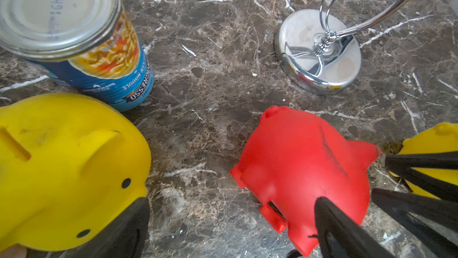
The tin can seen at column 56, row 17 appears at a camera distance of 4.9 in.
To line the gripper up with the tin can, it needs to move 4.9 in to the left.
